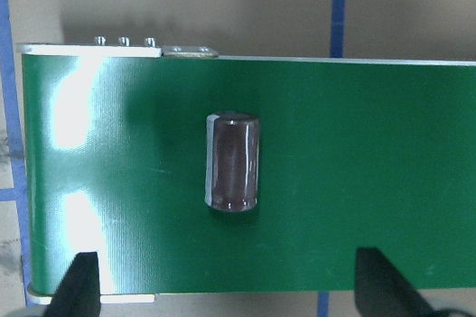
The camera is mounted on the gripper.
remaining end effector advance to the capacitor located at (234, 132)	8.1 cm
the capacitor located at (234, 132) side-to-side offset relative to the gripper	1.2 cm to the right
